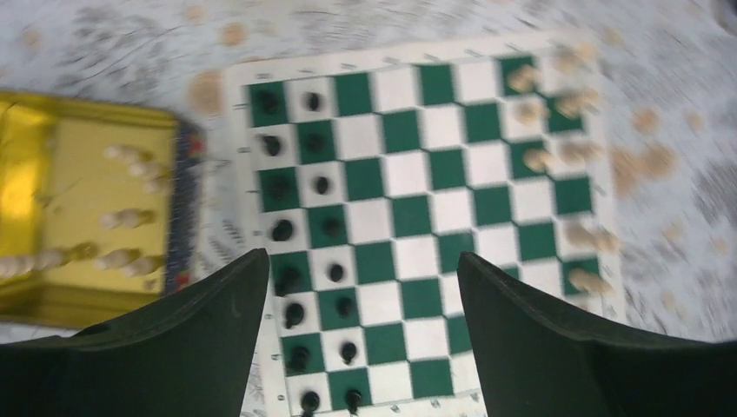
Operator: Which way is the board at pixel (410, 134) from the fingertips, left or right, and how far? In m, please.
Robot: 0.037 m right, more or less.
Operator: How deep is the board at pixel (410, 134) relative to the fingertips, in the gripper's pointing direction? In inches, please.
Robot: Looks like 7.1 in.
